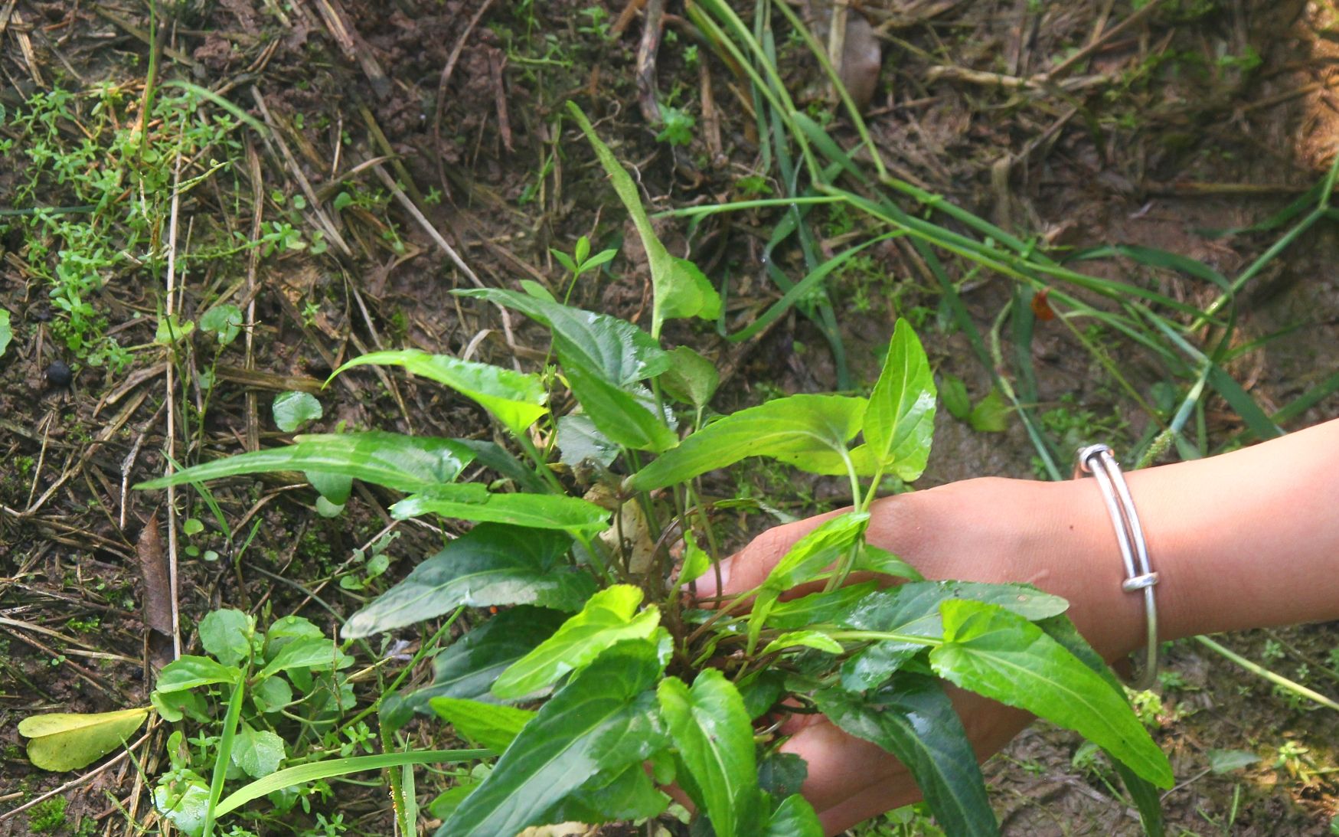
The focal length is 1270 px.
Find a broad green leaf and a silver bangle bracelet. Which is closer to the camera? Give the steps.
Broad green leaf: pixel (344, 461), depth ≈ 27.5 cm
Silver bangle bracelet: pixel (1128, 547), depth ≈ 32.1 cm
Comparison: 27.5 < 32.1
Closer to the camera: broad green leaf
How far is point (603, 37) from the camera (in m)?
0.45
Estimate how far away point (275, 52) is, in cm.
39.0
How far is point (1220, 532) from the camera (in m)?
0.32
